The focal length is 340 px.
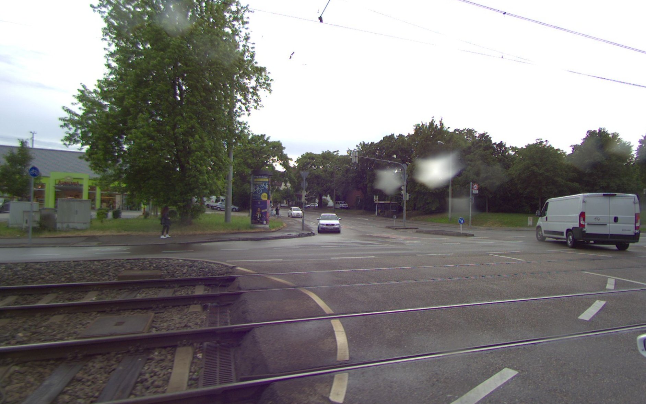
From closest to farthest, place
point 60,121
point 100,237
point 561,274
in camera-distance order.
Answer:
point 561,274, point 100,237, point 60,121

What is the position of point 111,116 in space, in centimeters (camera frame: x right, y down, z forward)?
(-983, -381, 1581)

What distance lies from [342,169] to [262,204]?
47565 mm

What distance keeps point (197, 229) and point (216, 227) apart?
132cm

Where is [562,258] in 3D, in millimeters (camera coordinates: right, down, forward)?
(7482, 1685, 10446)

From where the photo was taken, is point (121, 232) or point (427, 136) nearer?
point (121, 232)

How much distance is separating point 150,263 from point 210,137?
10.5 m

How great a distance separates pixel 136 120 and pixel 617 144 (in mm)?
48598

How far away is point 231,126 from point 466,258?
16198 millimetres

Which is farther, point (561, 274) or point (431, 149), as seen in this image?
point (431, 149)

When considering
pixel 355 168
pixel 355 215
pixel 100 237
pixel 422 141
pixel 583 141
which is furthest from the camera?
pixel 355 168

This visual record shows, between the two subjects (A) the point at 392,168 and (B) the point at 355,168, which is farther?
(B) the point at 355,168

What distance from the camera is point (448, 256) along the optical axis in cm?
1052

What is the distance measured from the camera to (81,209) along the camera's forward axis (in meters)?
18.0

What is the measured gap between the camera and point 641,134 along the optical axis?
46.9 m

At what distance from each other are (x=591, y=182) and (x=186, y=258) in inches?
1667

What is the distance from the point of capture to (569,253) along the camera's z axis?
11461 millimetres

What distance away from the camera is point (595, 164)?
35.3m

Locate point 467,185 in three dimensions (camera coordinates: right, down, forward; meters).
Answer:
(18.02, -1.97, 41.91)

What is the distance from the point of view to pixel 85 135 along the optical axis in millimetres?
16576

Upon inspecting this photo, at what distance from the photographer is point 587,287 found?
6.61 meters

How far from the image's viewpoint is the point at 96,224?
17.5 meters

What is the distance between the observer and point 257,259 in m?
9.07
